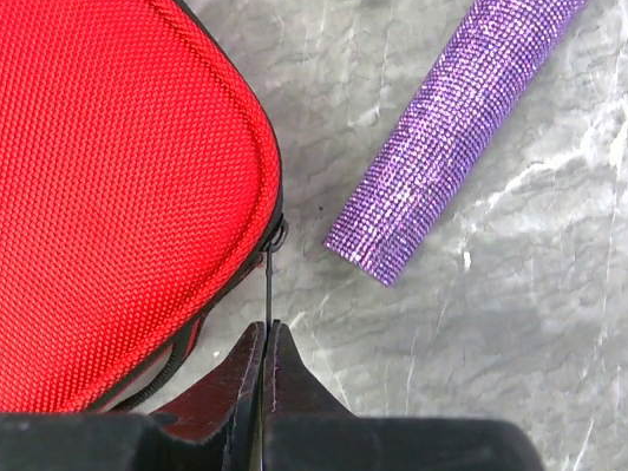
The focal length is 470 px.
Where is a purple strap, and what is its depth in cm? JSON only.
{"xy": [497, 48], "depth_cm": 18.6}
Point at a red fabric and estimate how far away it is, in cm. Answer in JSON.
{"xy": [89, 156], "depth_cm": 13.9}
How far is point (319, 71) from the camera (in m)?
0.223
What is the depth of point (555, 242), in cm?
22.4
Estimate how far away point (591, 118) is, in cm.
22.3
